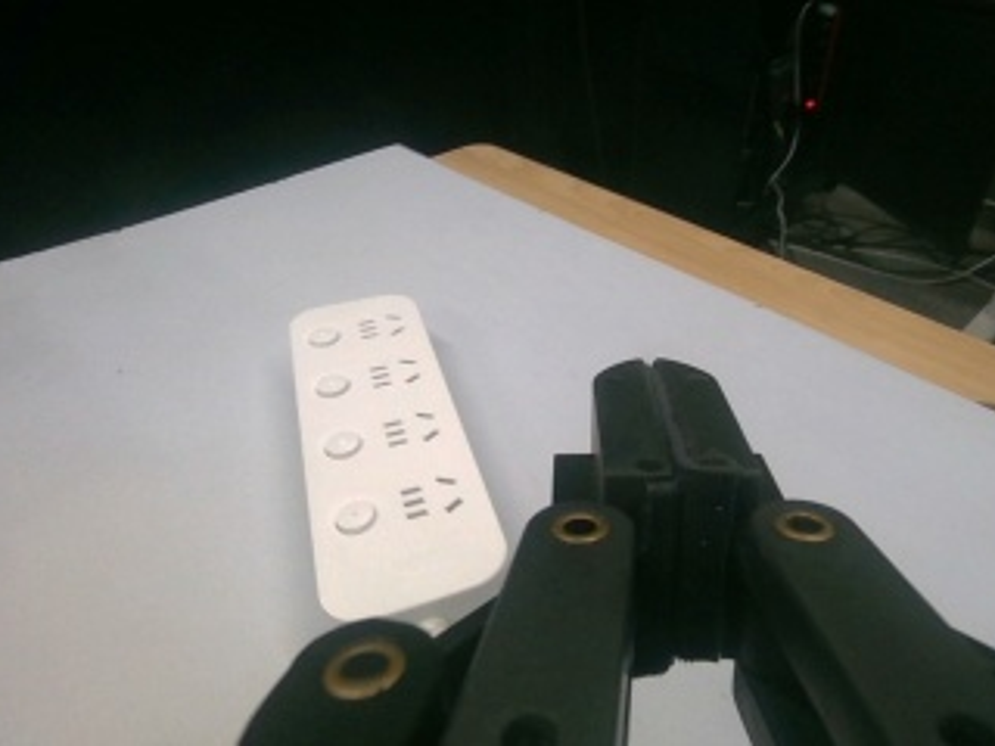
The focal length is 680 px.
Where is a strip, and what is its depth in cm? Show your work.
Pixel: (374, 452)
Endpoints: (305, 476), (474, 454)
Size in the image = sqrt((474 - 305)^2 + (476 - 454)^2) = 170 px
True size ≈ 7.1 cm
Depth = focal length * true size / size in the image = 680 * 7.1 / 170 = 28.4 cm
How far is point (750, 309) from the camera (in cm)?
44.7
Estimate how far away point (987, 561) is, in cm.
29.4
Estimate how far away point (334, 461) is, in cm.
28.8
